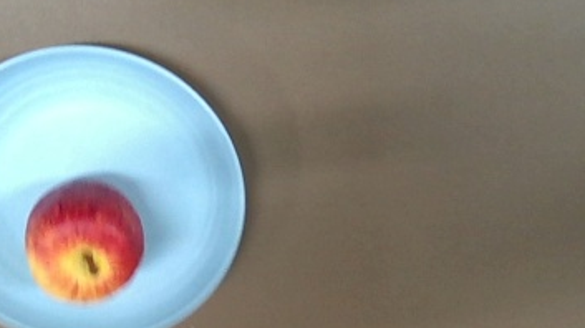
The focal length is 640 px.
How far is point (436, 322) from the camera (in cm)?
49.6
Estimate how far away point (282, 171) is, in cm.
44.0
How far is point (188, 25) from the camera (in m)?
0.401
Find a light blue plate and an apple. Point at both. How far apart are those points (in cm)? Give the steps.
Light blue plate: pixel (55, 115), depth ≈ 40.3 cm
Apple: pixel (85, 242), depth ≈ 37.1 cm
Offset across the image ≈ 8.3 cm
Depth offset = 40.3 - 37.1 = 3.2 cm
Distance = √(offset across the image² + depth offset²) = √(8.3² + 3.2²) = 8.9 cm
